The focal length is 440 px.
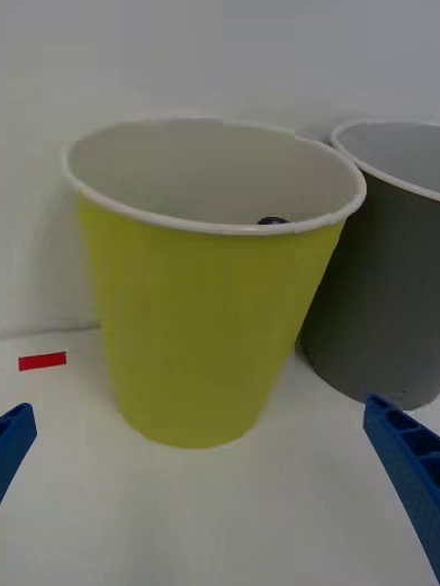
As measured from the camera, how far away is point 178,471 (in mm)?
369

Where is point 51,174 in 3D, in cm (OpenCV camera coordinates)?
(-14.3, -10.0, 36.8)

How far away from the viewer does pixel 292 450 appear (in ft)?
1.310

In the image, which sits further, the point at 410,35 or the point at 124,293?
the point at 410,35

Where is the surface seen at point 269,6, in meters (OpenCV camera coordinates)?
(0.039, -0.227, 0.345)

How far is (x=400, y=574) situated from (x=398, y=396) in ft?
0.512

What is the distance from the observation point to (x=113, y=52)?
325 mm

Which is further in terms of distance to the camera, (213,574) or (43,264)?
(43,264)

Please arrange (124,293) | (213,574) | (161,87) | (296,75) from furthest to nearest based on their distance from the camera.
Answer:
(296,75) → (161,87) → (213,574) → (124,293)

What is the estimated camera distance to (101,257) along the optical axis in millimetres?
274

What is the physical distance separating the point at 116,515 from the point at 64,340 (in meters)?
0.205

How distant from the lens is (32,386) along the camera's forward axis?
421mm

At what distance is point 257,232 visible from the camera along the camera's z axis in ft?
0.771

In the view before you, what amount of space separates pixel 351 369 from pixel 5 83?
1.264 feet

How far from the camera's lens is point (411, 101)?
44.5 centimetres

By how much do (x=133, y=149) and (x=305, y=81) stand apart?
165mm

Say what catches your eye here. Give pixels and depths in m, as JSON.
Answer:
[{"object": "green bin", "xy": [209, 317], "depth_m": 0.283}]

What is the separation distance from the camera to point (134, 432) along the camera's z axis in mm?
395
